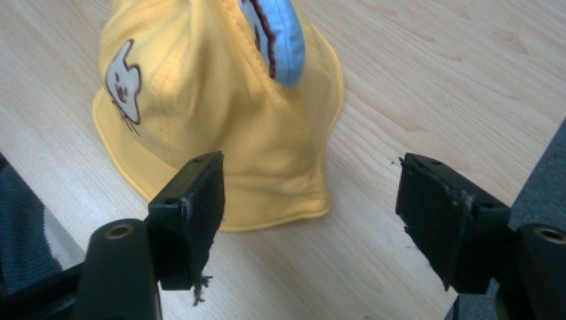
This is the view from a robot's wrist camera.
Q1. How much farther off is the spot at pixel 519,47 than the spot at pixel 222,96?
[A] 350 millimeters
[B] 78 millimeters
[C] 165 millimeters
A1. C

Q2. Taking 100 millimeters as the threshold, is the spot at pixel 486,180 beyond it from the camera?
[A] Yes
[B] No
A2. A

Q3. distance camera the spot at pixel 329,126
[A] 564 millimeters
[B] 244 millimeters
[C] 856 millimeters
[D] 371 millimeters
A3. B

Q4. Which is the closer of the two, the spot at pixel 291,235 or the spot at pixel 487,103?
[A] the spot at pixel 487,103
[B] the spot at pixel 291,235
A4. B

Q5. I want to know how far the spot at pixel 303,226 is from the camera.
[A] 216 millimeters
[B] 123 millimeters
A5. A

